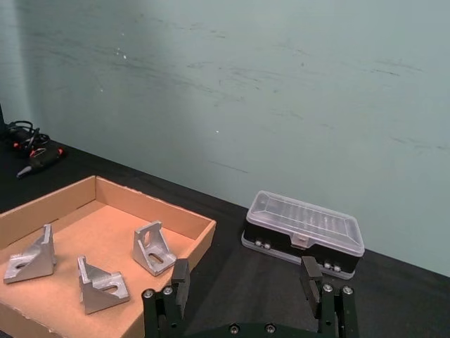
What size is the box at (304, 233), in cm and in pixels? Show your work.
Actual size ≈ 15.5 cm
Endpoints: (247, 214), (363, 253)
Apparent size = √((363 − 247)² + (253 − 214)²) = 122 px
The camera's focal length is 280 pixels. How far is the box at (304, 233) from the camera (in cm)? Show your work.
Depth = focal length × actual size / apparent size = 280 × 15.5 / 122 = 35.6 cm
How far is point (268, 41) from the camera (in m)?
0.637
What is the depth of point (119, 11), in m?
0.750
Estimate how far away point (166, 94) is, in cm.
77.4
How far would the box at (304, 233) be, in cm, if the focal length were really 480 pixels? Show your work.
Depth = focal length × actual size / apparent size = 480 × 15.5 / 122 = 61.0 cm
